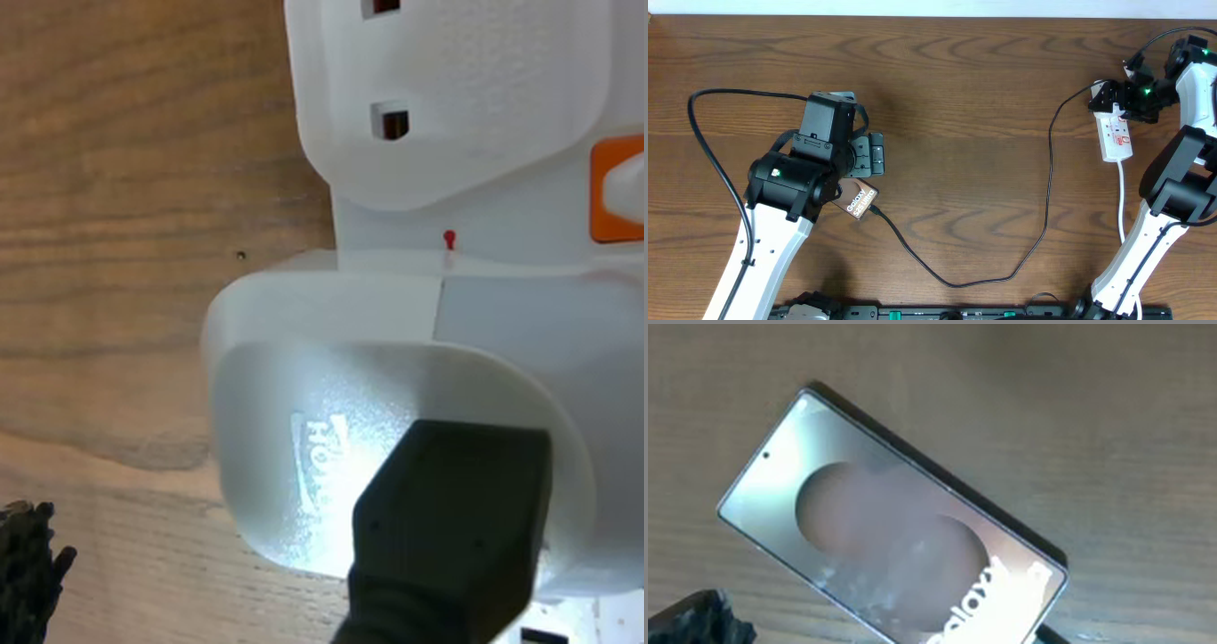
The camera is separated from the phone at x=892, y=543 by 32 cm.
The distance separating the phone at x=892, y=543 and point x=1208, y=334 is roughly 19 cm.
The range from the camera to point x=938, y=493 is 32 cm.
